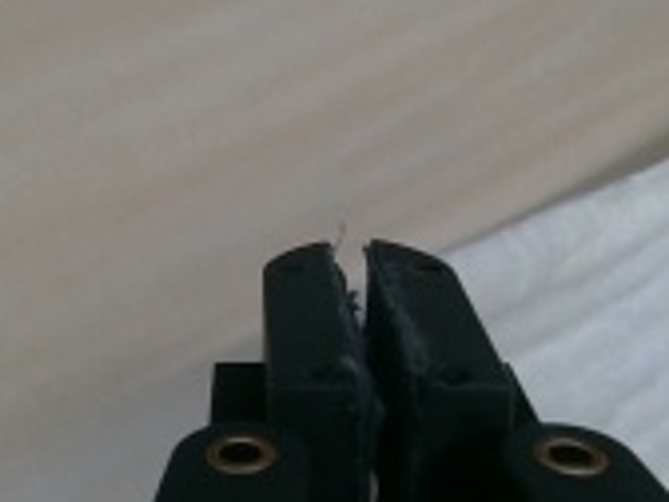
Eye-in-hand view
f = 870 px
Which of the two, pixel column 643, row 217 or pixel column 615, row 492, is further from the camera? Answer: pixel column 643, row 217
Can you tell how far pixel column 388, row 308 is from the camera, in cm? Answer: about 9.4 centimetres
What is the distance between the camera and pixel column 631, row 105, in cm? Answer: about 22.2 centimetres
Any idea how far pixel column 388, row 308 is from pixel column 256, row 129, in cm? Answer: about 11.8 centimetres
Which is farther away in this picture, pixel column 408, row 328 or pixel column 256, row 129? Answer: pixel column 256, row 129
